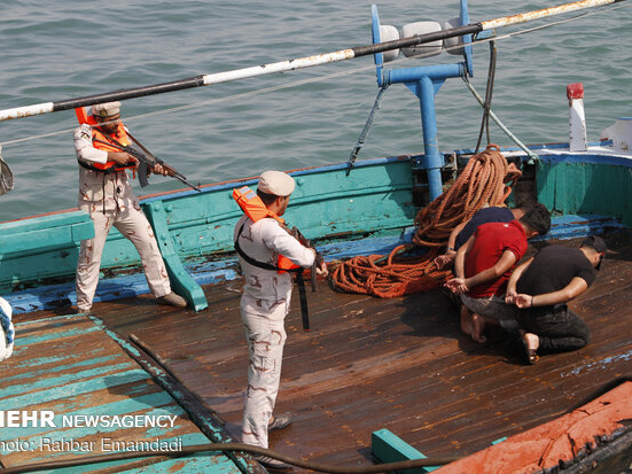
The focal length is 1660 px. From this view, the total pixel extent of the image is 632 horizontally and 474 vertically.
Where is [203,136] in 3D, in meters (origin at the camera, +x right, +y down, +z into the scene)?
(-2.12, -1.91, 31.33)

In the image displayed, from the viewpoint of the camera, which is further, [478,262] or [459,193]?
[459,193]

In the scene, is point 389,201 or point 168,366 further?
point 389,201

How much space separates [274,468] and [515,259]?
11.0 feet

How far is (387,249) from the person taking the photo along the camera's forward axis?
50.2 ft

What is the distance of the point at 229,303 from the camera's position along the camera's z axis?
13.7 metres

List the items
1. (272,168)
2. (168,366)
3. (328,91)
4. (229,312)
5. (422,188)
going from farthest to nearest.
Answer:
(328,91), (272,168), (422,188), (229,312), (168,366)

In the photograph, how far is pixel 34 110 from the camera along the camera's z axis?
9.33 m

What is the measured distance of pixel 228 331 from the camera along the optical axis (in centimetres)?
1274

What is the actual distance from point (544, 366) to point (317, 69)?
26087 millimetres

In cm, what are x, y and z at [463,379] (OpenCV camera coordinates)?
(98, 95, 1104)

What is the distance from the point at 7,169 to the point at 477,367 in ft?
12.2

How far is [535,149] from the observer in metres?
16.2

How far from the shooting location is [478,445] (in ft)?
31.1

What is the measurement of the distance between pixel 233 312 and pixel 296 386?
2.40m

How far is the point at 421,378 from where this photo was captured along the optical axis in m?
11.2

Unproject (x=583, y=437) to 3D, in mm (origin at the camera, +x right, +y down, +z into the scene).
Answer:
(1204, 904, 7471)

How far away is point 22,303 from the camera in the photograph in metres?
13.6

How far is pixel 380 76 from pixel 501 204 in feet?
5.69

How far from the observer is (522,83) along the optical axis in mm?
35527

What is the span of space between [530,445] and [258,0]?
40.8 m

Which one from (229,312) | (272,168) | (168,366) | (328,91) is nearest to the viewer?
(168,366)
